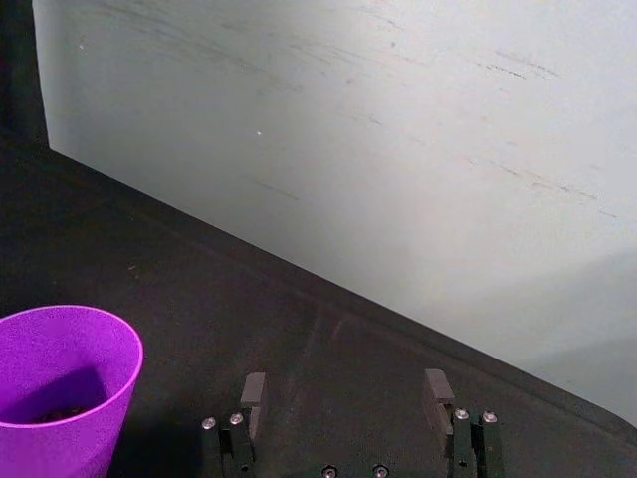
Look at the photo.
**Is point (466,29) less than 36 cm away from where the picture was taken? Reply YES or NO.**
NO

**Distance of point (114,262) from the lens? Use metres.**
0.355

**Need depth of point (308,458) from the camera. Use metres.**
0.260

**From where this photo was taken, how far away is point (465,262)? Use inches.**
26.9

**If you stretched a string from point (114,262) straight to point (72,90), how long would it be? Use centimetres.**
65.5

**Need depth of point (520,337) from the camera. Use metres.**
0.704

